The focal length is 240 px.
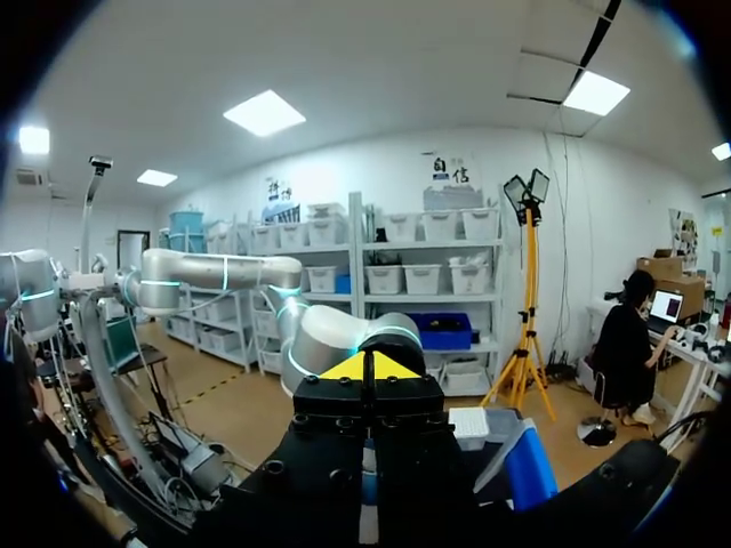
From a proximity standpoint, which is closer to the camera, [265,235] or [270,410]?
[270,410]

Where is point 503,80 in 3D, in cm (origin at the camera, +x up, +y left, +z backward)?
(148.3, -105.7, -126.8)

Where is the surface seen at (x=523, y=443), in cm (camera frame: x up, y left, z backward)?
(-24.4, -21.1, -21.2)

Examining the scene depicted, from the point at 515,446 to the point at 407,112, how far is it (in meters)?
2.46

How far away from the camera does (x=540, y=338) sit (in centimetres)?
193.3

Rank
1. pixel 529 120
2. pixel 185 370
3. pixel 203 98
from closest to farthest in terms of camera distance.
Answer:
1. pixel 203 98
2. pixel 529 120
3. pixel 185 370

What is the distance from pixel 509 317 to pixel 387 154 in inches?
81.93

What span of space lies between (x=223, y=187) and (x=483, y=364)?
4164 millimetres

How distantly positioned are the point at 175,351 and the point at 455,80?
15.211 ft

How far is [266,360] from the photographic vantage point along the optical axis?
2.24 m

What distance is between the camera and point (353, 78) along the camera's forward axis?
1.45 m

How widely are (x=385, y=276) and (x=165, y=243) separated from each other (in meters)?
3.55

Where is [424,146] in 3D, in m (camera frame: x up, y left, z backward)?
(1.246, -0.559, -2.250)

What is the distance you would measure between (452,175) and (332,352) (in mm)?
2286

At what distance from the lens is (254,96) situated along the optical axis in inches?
57.76

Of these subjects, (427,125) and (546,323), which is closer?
(546,323)

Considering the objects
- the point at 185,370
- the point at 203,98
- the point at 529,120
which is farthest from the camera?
the point at 185,370

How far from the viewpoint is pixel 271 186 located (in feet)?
9.15

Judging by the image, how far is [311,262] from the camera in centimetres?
253.2

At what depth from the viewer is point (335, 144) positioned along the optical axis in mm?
2532

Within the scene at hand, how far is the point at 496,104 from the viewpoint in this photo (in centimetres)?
162.5

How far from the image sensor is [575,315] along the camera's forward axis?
1.81 m

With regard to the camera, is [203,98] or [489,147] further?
[489,147]
